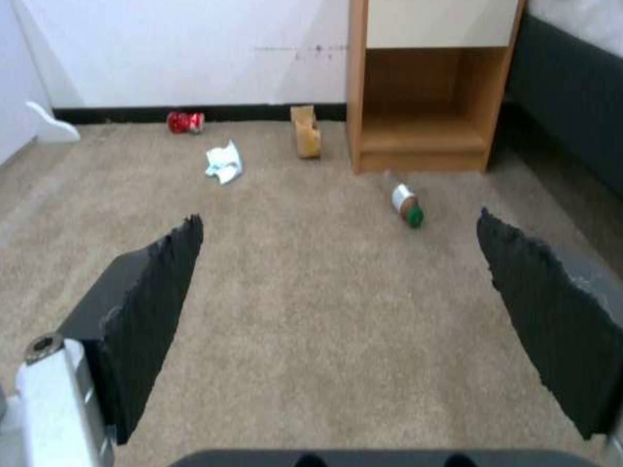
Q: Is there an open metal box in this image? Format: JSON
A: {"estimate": false}
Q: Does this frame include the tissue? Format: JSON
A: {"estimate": true}
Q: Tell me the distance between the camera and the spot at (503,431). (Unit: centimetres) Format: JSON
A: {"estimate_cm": 50.4}
